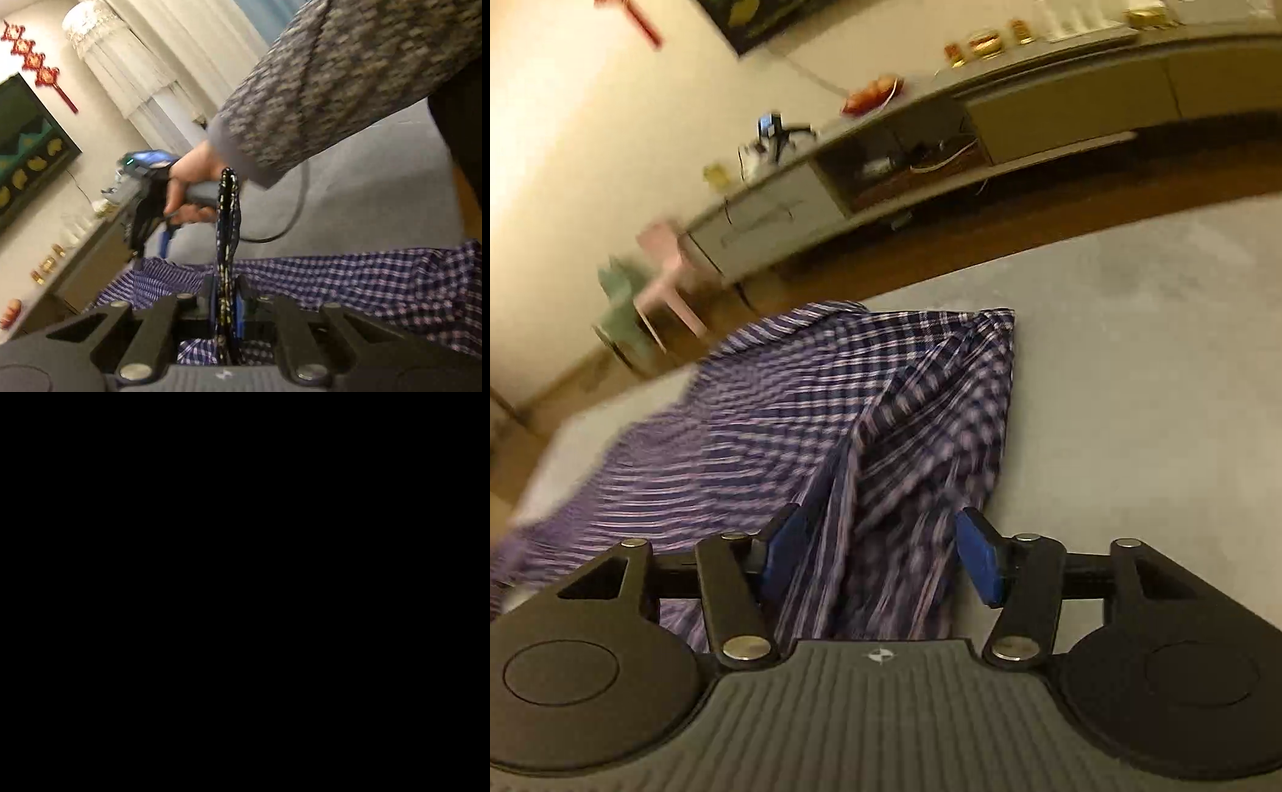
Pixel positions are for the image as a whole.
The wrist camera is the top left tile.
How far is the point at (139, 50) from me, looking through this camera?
Approximately 1.87 m.
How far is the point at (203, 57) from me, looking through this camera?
Approximately 1.90 m.
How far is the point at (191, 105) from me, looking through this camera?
Approximately 2.11 m.
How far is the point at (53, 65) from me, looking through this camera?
Approximately 1.88 m.
